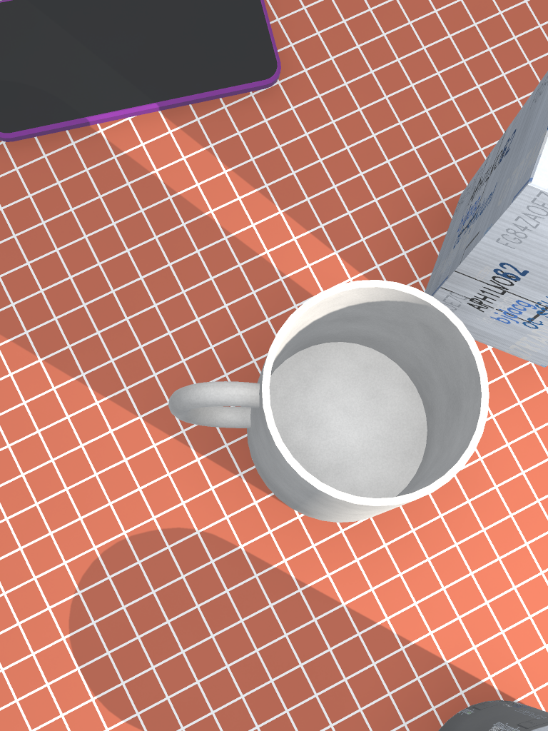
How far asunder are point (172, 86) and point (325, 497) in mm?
237

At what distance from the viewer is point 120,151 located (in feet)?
1.976

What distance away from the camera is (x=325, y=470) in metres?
0.577

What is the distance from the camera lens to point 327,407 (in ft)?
1.911

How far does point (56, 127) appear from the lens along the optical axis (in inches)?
23.42

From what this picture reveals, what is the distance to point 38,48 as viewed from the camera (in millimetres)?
600

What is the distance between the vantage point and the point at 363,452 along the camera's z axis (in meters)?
0.580

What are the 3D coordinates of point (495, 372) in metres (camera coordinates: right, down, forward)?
(0.109, 0.003, 0.596)

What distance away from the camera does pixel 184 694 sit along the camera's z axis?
0.557 m

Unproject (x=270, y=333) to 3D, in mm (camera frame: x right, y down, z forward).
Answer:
(-2, -15, 591)

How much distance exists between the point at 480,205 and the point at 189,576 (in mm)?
216

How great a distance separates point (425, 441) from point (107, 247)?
0.181 metres

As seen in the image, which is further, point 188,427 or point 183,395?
point 188,427

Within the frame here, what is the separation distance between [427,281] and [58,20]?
0.737 feet

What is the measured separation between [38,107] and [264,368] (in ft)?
0.683

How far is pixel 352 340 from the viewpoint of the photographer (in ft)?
1.910

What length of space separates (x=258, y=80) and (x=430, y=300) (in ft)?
0.599

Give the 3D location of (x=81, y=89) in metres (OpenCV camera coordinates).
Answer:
(-0.095, -0.136, 0.598)

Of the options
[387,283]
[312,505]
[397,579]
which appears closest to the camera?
[387,283]

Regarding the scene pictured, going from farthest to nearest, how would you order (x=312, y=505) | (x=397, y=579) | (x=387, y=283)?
(x=397, y=579)
(x=312, y=505)
(x=387, y=283)

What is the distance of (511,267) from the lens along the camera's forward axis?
1.582ft

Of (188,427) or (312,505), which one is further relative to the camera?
(188,427)
